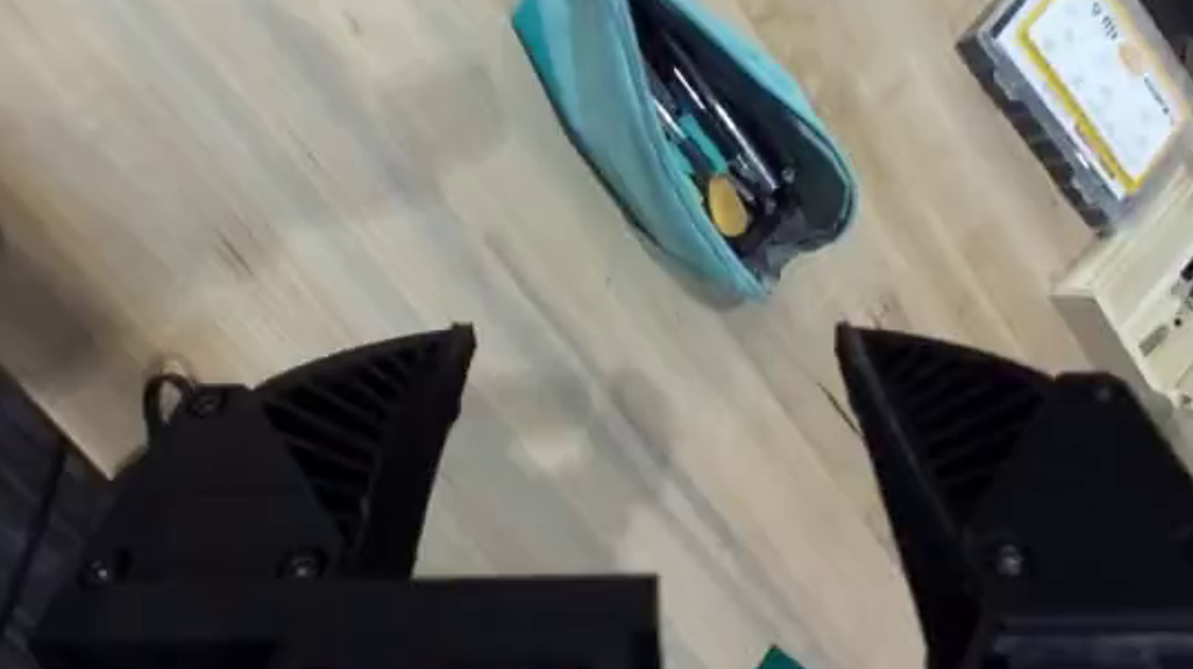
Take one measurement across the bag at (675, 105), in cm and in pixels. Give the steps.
Actual size ≈ 11.4 cm
Endpoints: (603, 178), (741, 40)
Size in the image = √((741 - 603)² + (178 - 40)²) = 195 px
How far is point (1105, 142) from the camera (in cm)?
59.7
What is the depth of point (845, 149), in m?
0.56
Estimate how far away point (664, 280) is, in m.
0.52
